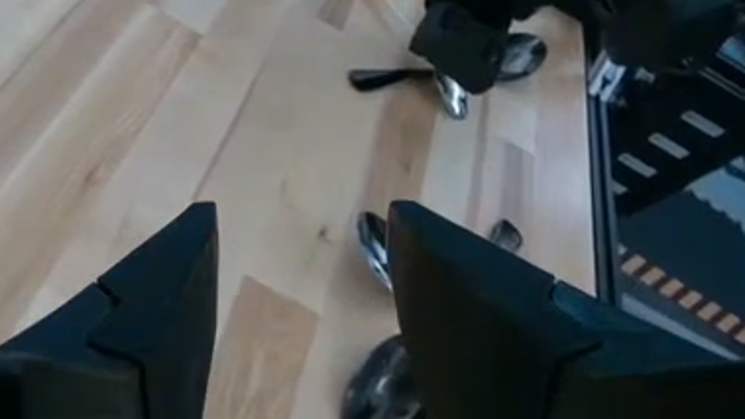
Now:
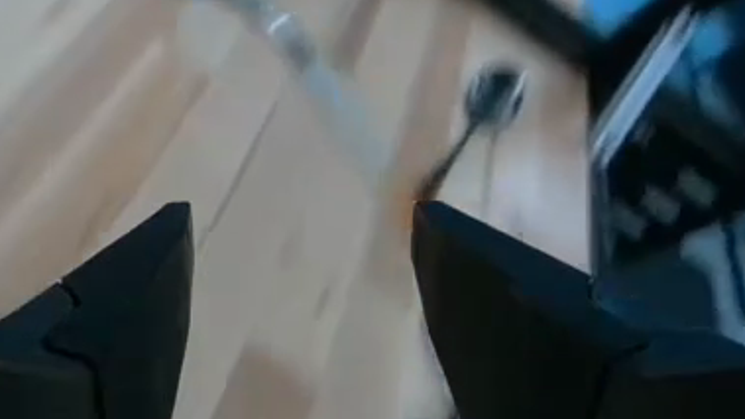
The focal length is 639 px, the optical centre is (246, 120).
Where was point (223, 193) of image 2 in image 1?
[220, 137]
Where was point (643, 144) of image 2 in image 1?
[646, 81]
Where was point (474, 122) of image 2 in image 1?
hidden
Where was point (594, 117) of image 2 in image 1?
[591, 60]
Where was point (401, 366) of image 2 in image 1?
hidden
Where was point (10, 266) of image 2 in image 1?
[16, 212]
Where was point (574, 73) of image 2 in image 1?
[569, 21]
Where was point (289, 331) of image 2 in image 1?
[289, 266]
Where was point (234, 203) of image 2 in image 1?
[230, 151]
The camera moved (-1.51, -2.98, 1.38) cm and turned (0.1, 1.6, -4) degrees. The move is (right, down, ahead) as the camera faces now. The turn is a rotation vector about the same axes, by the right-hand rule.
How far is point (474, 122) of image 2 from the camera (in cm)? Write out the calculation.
Match in image 1: hidden, so can't triangulate
Estimated depth: about 51.7 cm
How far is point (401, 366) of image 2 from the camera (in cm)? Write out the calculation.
Match in image 1: hidden, so can't triangulate
Estimated depth: about 35.7 cm
